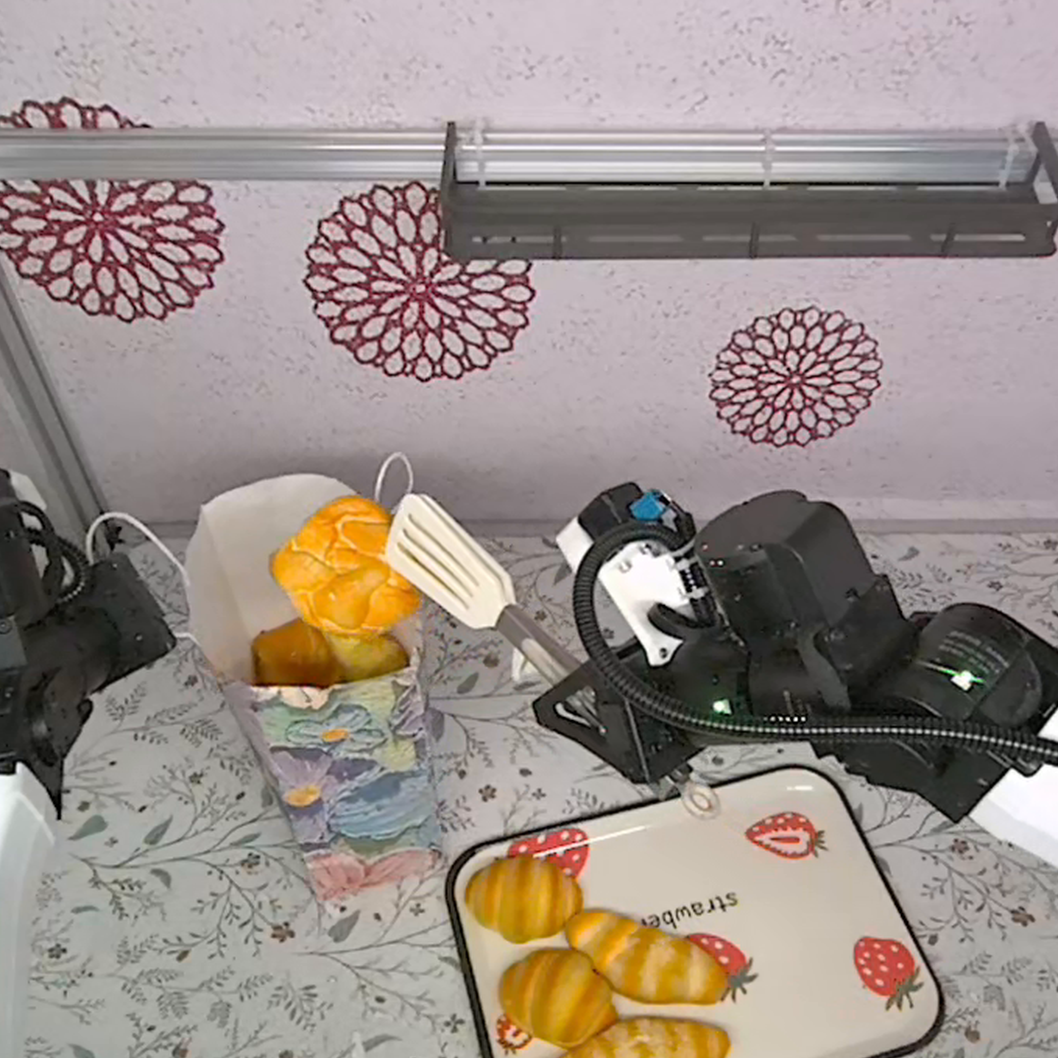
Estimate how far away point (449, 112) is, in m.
0.929
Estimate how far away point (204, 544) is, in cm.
89.3
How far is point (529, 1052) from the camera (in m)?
0.886
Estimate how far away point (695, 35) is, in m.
0.889
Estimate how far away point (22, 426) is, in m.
1.132
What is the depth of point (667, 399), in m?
1.167
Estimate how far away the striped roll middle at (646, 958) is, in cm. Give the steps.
Edge pixels: (564, 929), (727, 988)
Real size ≈ 13.5 cm
Size in pixels = sqrt((727 - 564)^2 + (988 - 929)^2) = 173 px
Focal length ≈ 1160 px
Depth = focal length * real size / size in pixels = 1160 * 13.5 / 173 = 90.5 cm
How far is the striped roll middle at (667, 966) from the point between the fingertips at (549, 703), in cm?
31.5
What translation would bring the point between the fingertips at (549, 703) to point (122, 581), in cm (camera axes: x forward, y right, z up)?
0.2, -25.2, 7.2
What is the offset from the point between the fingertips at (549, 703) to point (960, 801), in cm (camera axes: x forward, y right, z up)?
-18.9, 18.3, -3.1
